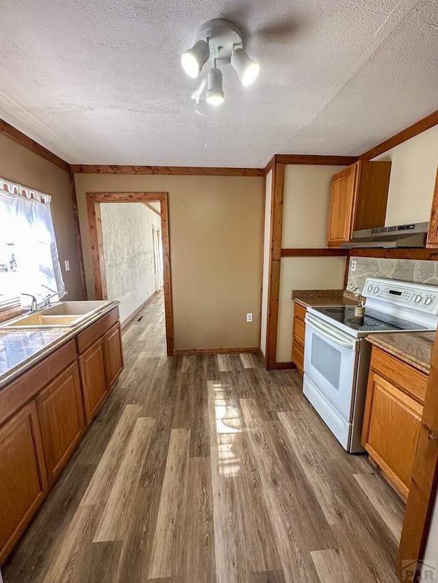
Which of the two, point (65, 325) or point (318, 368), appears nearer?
point (65, 325)

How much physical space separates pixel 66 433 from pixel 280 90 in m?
2.60

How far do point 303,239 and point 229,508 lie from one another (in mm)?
2485

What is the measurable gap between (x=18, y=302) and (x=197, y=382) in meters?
1.85

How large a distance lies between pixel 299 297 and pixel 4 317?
2.79 m

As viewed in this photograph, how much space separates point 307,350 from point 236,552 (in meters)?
1.57

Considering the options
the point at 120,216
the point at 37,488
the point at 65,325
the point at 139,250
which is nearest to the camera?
the point at 37,488

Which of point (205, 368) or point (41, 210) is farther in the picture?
point (205, 368)

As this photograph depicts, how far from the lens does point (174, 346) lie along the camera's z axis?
133 inches

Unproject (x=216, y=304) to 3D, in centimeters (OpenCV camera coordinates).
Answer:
(-3, 18, 334)

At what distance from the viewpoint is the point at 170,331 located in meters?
3.33

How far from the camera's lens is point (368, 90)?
1492 mm

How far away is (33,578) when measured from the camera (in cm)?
109

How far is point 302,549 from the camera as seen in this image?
1204 mm

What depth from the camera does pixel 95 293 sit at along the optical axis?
3.21 meters

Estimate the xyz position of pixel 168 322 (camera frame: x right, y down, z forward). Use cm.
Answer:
(-70, 42, 331)

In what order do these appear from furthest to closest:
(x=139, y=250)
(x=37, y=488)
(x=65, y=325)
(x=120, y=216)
(x=139, y=250), (x=120, y=216), (x=65, y=325), (x=37, y=488)

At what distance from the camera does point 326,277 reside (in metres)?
2.87

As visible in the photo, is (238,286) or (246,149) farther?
(238,286)

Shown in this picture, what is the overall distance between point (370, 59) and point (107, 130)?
190 cm

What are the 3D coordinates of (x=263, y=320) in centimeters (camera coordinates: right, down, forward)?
(59, 38, 321)

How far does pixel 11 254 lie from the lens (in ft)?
6.65

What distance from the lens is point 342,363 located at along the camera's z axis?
1777mm
